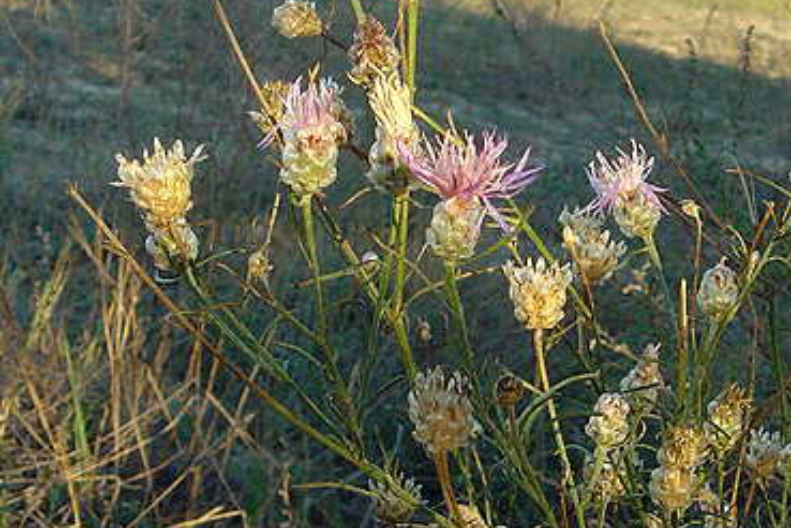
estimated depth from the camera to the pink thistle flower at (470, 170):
13.4 inches
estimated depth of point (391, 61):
14.1 inches
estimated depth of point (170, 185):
14.1 inches
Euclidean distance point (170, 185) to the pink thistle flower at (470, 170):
2.6 inches
